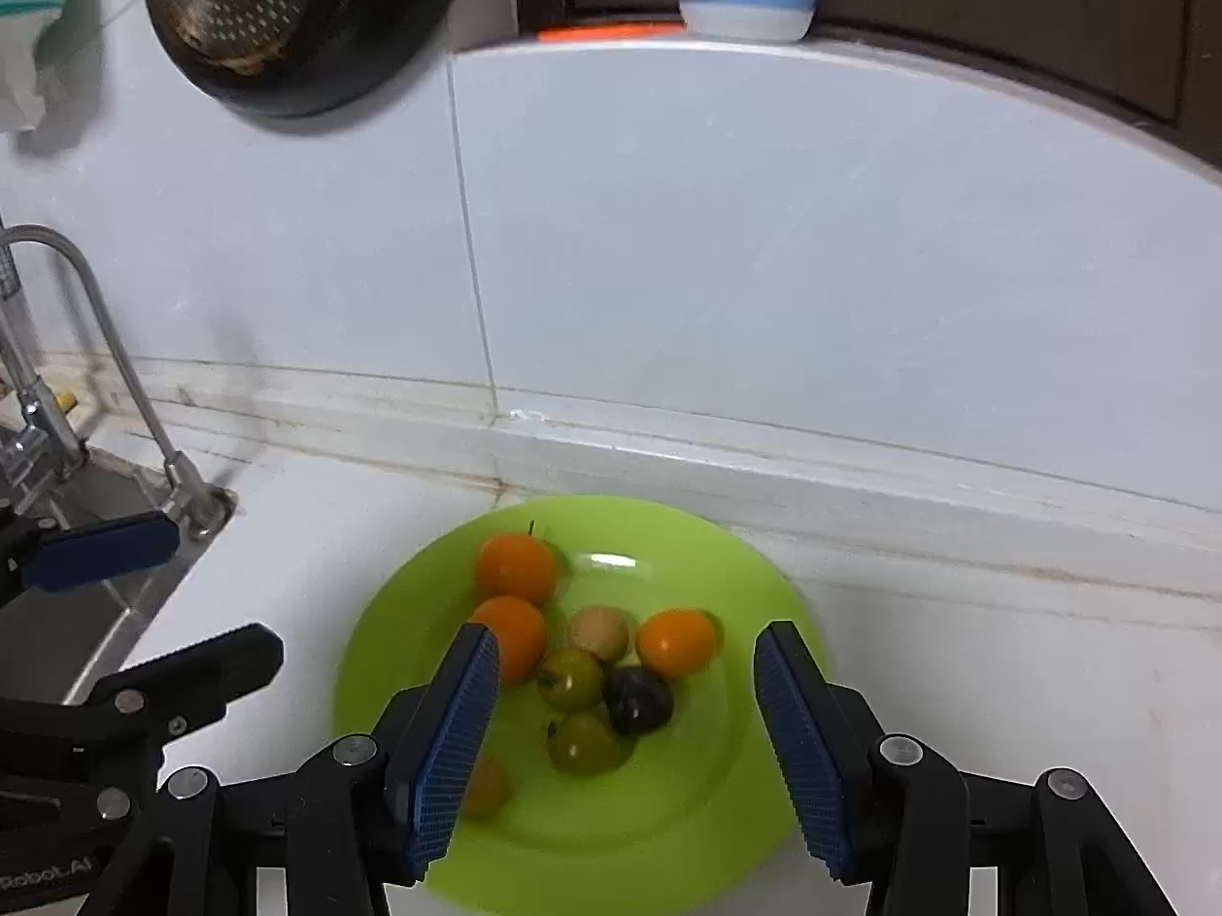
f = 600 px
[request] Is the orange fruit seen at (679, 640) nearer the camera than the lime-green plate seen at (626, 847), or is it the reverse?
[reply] Closer: the lime-green plate
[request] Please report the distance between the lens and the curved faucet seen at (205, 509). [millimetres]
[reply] That's 351 millimetres.
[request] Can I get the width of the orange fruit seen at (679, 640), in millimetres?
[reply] Best guess: 34 millimetres.
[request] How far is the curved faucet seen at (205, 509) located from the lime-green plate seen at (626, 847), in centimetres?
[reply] Straight line: 35.6 centimetres.
